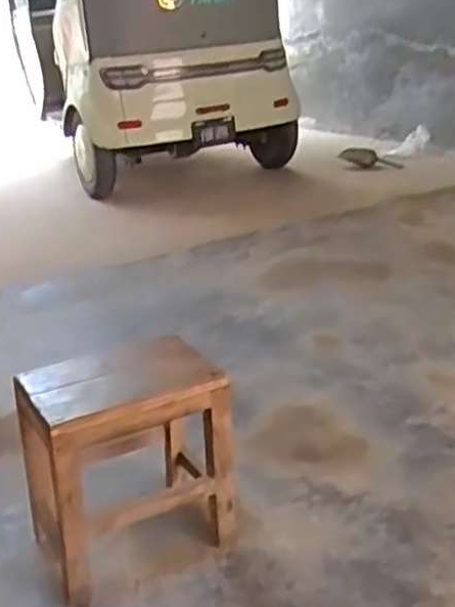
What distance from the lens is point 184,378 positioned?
109.3 cm

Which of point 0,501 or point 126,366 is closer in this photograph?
point 126,366

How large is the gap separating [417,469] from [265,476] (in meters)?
0.26

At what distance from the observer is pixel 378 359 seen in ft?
5.44

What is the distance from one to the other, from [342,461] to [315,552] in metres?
0.25

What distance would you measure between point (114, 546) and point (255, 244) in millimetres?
1404

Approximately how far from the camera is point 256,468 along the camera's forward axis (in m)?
1.35

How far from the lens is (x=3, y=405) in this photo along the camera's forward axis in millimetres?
1569

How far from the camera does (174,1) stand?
105.55 inches

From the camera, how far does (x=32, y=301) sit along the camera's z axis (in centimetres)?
208.6

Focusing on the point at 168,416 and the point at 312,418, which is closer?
the point at 168,416

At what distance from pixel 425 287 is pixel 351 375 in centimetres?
44.7

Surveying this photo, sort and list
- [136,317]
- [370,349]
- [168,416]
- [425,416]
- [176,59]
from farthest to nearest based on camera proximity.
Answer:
[176,59], [136,317], [370,349], [425,416], [168,416]

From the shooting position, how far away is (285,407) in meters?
1.54

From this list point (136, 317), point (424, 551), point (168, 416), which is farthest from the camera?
point (136, 317)

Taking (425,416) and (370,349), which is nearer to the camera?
(425,416)

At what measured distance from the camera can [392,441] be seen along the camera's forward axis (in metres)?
1.43

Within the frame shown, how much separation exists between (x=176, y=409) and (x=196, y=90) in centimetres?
202.3

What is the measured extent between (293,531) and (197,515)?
0.15 meters

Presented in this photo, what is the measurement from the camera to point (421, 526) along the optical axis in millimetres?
1215

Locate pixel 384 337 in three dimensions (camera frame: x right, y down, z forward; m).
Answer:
(0.353, 0.074, 1.731)

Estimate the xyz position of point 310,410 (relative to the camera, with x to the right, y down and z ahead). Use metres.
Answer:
(0.164, 0.213, 1.536)

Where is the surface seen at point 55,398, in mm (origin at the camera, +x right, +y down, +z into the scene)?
(-242, 134, 1057)
